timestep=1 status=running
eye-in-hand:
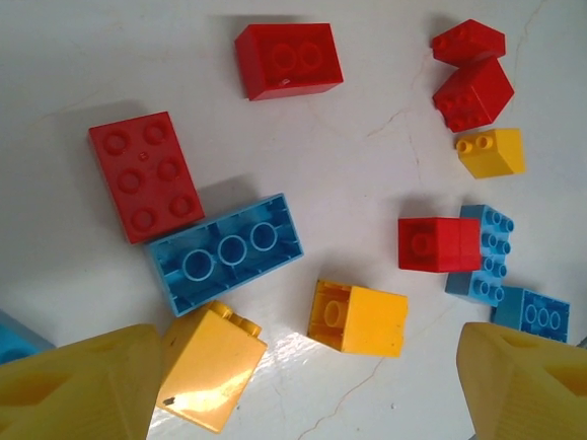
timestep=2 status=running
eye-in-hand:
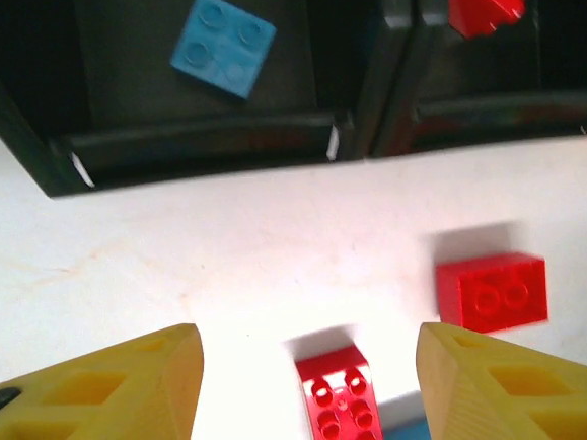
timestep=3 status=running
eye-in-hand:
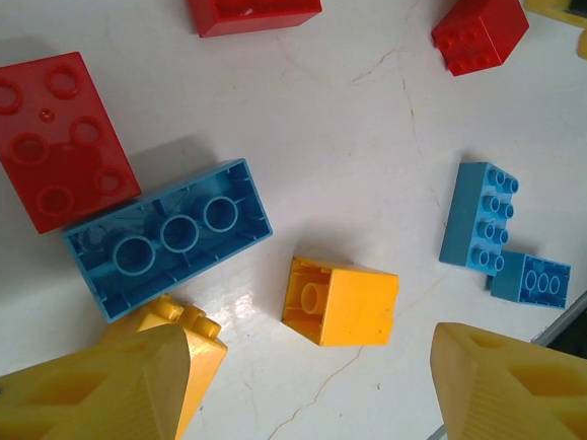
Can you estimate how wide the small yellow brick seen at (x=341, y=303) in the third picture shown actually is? 1.3 inches
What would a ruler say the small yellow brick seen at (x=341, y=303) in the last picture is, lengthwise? 1.9 inches
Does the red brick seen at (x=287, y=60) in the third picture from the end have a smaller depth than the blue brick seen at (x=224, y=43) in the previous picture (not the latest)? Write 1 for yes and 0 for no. 0
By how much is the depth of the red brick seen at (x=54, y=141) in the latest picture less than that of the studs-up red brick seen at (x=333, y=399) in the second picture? 2.2 inches
